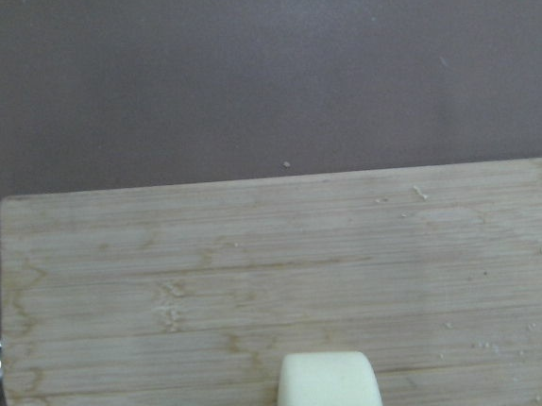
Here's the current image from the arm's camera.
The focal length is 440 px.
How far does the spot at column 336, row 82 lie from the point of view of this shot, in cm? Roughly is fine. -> It's 22 centimetres away.
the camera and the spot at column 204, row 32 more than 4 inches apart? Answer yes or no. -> Yes
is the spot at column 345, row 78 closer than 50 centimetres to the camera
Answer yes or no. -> Yes
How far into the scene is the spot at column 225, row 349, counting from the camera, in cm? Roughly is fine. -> 19 centimetres.
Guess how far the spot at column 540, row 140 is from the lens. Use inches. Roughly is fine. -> Somewhere near 8 inches.
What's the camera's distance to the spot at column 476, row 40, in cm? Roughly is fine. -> Estimated at 22 centimetres.
